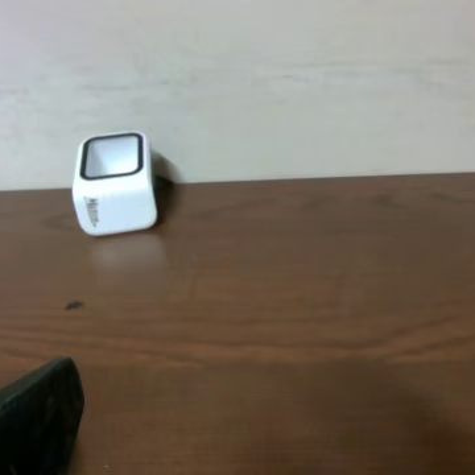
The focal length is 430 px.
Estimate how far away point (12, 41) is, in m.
0.52
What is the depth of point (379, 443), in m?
0.26
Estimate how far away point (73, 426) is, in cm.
9.2
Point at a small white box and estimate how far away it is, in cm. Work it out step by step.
Position in the image: (115, 178)
Endpoints: (73, 189), (154, 178)
Size in pixels = sqrt((154 - 73)^2 + (189 - 178)^2) = 82 px
Real size: about 8.7 cm
Distance = focal length * real size / size in pixels = 430 * 8.7 / 82 = 45.6 cm
